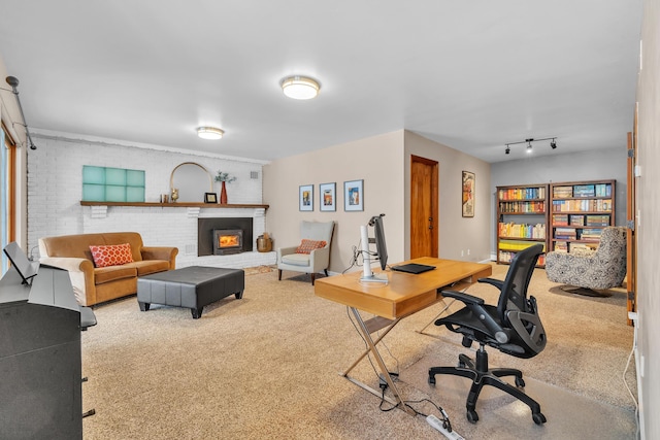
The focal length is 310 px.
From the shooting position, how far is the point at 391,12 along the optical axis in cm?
193

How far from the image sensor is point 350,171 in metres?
5.27

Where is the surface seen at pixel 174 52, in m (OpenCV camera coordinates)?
(-1.19, -1.29, 2.38)

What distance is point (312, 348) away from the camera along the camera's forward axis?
102 inches

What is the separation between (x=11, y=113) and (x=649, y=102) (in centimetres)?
529

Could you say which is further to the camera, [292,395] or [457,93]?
[457,93]

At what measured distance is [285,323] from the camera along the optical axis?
319 cm

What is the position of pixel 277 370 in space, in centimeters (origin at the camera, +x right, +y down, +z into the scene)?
(-37, 108, 224)

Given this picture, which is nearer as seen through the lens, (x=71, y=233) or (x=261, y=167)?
(x=71, y=233)

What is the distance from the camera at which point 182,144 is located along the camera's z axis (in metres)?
5.46

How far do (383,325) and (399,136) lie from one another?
3169 millimetres

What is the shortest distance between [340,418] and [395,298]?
77 cm

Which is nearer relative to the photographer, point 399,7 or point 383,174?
point 399,7

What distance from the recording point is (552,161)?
6.23 meters

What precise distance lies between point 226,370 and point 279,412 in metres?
0.66

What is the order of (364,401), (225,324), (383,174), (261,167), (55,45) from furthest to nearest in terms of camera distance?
1. (261,167)
2. (383,174)
3. (225,324)
4. (55,45)
5. (364,401)

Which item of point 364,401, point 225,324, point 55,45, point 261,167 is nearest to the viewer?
point 364,401

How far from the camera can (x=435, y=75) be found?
9.16 feet

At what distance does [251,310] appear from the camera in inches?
141

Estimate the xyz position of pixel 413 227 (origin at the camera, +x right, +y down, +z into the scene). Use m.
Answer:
(1.31, 0.11, 4.91)

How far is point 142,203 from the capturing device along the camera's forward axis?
5328 millimetres

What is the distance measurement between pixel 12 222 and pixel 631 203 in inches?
260

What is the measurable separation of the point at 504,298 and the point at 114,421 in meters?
2.22
